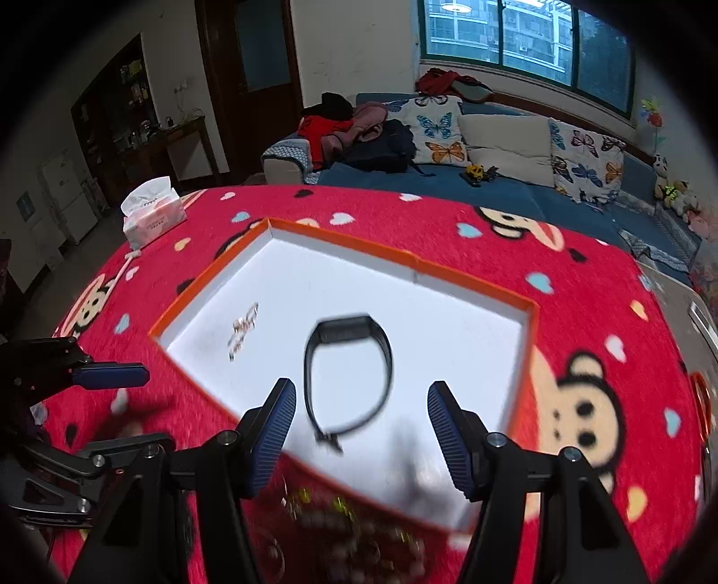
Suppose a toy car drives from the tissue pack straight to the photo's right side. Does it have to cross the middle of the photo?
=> yes
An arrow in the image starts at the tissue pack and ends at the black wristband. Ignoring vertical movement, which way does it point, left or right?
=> right
